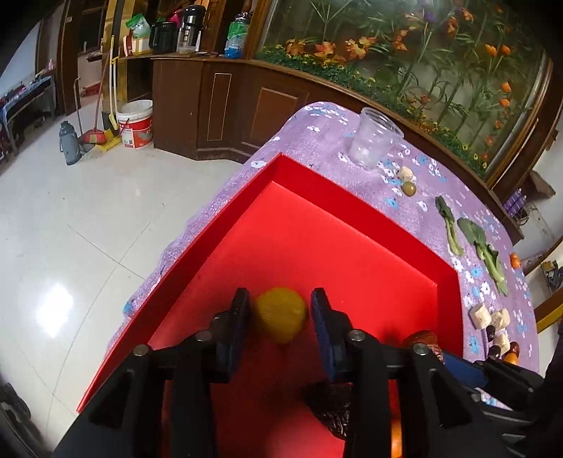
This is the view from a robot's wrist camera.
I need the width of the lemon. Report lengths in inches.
1.1
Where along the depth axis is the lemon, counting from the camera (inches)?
4.1
